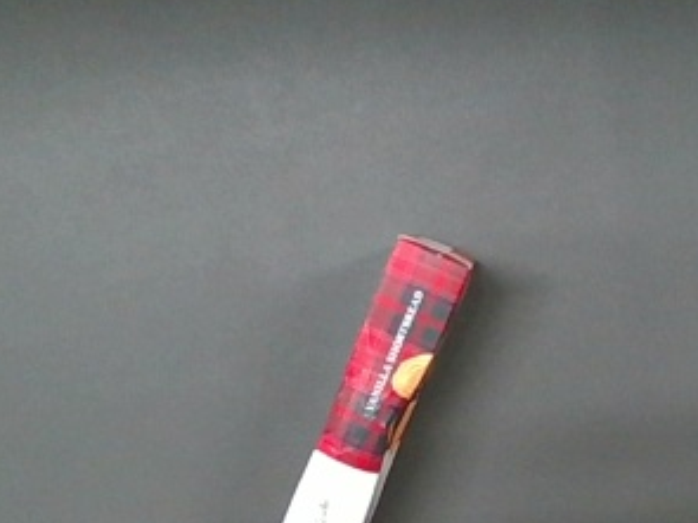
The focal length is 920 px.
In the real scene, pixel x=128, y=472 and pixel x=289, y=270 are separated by 16 centimeters, point to point.
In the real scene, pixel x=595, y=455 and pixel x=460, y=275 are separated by 16 centimeters, point to point.
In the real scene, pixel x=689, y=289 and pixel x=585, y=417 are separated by 10 centimeters, point to point.
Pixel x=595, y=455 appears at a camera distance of 54 centimeters.
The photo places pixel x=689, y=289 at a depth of 53 centimeters.
